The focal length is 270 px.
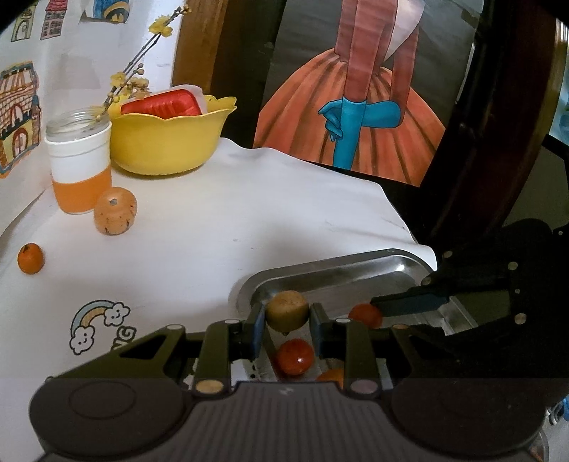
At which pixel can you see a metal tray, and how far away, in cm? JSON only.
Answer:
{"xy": [331, 271], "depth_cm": 23.1}

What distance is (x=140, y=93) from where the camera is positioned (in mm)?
248

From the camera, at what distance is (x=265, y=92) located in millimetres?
602

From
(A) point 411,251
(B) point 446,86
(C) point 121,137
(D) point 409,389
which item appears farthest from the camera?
(B) point 446,86

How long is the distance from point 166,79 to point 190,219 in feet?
1.066

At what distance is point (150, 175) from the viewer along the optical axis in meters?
0.326

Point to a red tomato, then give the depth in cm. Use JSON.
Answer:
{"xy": [294, 355], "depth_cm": 15.5}

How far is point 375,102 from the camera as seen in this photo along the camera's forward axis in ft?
2.098

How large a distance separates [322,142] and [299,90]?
16.8 cm

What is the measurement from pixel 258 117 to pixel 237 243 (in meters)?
0.521

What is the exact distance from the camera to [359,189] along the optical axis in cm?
43.9

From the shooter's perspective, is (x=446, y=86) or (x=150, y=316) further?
(x=446, y=86)

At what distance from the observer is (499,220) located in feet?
1.947

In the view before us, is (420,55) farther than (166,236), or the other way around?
(420,55)

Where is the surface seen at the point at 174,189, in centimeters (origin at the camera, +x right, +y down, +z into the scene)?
(-14.4, -7.3, 31.1)

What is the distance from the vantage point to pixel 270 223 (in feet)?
0.982

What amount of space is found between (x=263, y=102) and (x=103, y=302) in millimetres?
627

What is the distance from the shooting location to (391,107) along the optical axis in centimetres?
64.9

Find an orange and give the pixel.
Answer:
(332,375)

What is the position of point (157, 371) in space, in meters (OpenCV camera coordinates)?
(-0.036, 0.035, 0.061)
